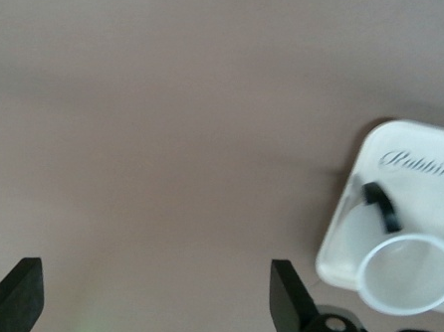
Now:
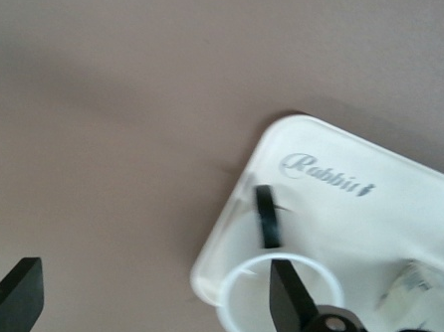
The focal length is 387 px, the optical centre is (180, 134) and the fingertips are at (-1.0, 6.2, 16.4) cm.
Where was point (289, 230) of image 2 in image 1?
[402, 215]
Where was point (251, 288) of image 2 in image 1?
[383, 267]
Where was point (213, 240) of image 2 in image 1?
[329, 232]
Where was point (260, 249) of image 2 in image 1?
[384, 234]
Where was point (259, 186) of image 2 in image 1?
[367, 184]
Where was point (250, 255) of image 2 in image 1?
[378, 241]
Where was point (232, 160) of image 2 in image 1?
[338, 165]
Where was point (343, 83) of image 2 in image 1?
[425, 89]
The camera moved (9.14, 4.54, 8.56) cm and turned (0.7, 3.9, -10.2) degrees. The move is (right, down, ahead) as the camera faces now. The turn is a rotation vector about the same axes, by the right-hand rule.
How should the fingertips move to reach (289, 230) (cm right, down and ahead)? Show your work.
In image 1: (402, 215)
Lens distortion: small
Without the rotation = (402, 215) rotated by (-0.7, -3.9, 10.2) degrees = (352, 252)
Shift in x = 352 - 289 = 63 px
Pixels from centre = 352 - 180 = 172 px
Depth = (focal length × move right - pixels from centre × move ahead) / shift = (387 × 9.14 - 172 × 8.56) / 63 = (3537.18 - 1472.32) / 63 = 2064.86 / 63 = 32.8 cm
Right of the camera = (x - centre x) × depth / focal length = (289 - 180) × 32.8 / 387 = 9.2 cm
Down from the camera = (y - centre y) × depth / focal length = (230 - 134) × 32.8 / 387 = 8.1 cm
Offset = (right, down, depth) - fingertips = (9.2, 8.1, 32.8) - (-1.0, 6.2, 16.4) = (10.2, 1.9, 16.4) cm
Between the fingers? no
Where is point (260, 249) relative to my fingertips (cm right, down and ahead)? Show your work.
In image 1: (384, 234)
Lens distortion: small
Without the rotation = (384, 234) rotated by (-0.7, -3.9, 10.2) degrees = (332, 267)
Shift in x = 332 - 260 = 72 px
Pixels from centre = 332 - 180 = 152 px
Depth = (focal length × move right - pixels from centre × move ahead) / shift = (387 × 9.14 - 152 × 8.56) / 72 = (3537.18 - 1301.12) / 72 = 2236.06 / 72 = 31.1 cm
Right of the camera = (x - centre x) × depth / focal length = (260 - 180) × 31.1 / 387 = 6.4 cm
Down from the camera = (y - centre y) × depth / focal length = (249 - 134) × 31.1 / 387 = 9.2 cm
Offset = (right, down, depth) - fingertips = (6.4, 9.2, 31.1) - (-1.0, 6.2, 16.4) = (7.4, 3.0, 14.7) cm
Between the fingers? no
